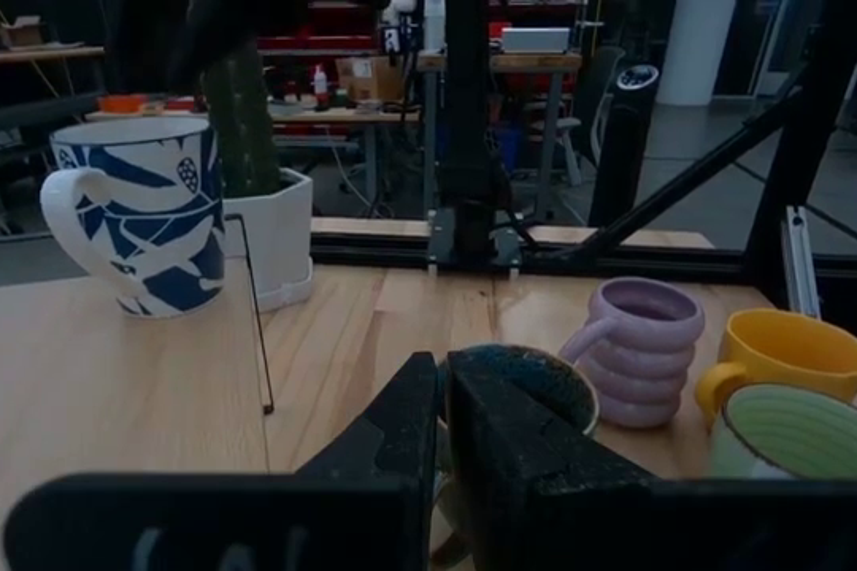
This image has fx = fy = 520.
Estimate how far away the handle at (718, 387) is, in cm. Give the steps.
Physical size ≈ 4.0 cm
Edges: (701, 408), (737, 364)
Apparent size = √((737 − 701)² + (408 − 364)²) = 57 px
Distance from the camera = focal length × physical size / apparent size = 520 × 4.0 / 57 = 36.5 cm
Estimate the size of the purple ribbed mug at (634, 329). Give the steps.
Physical size ≈ 12.3 cm
Edges: (606, 419), (650, 279)
Apparent size = √((650 − 606)² + (419 − 279)²) = 147 px
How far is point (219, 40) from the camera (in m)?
0.238
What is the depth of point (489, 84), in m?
0.597
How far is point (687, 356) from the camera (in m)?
0.390
